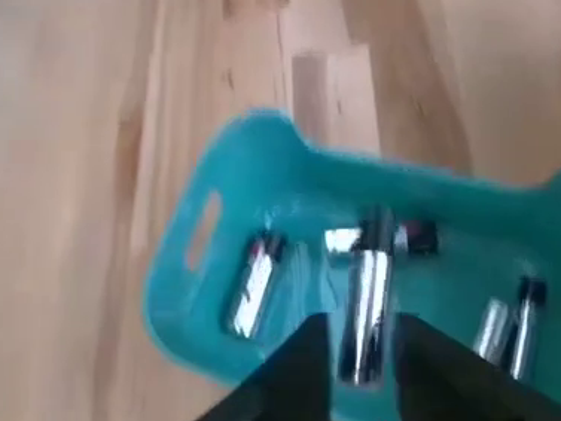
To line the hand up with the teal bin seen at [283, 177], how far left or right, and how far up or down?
1.1 in to the left; 0.4 in up
